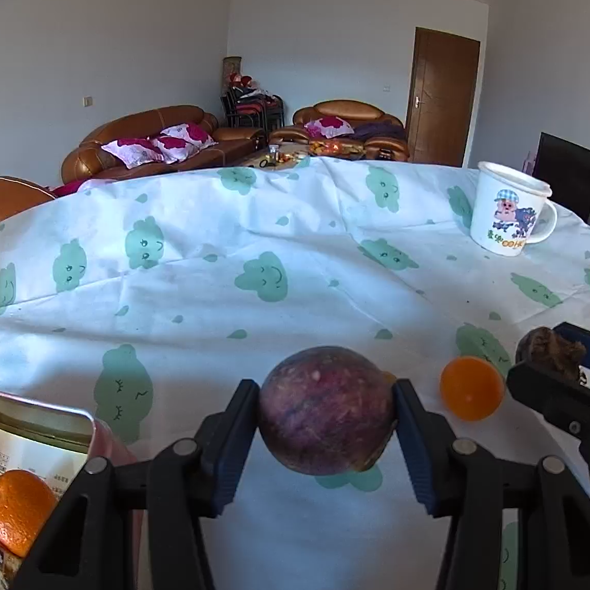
**Question:** open gripper how much for the purple round fruit?
**Answer:** About 4.5 centimetres.

**Question:** When you look at this picture and think about how far things are from the camera, which would you say is nearer, the cloth at (129, 302) or the purple round fruit?
**Answer:** The purple round fruit.

